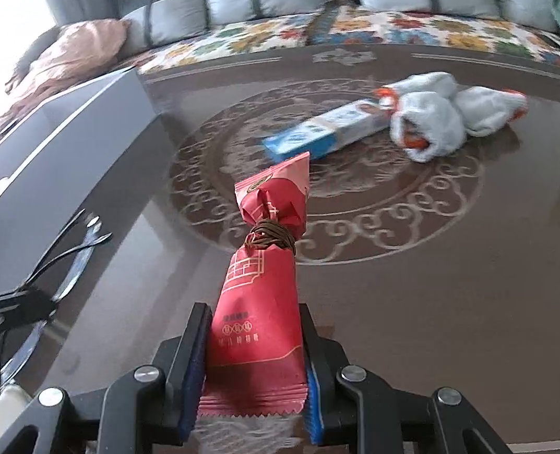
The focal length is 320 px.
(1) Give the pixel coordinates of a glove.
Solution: I can't find the glove in this picture.
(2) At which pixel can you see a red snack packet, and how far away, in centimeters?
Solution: [263, 291], 10.1 cm
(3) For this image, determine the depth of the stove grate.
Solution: The camera can't see the stove grate from here.
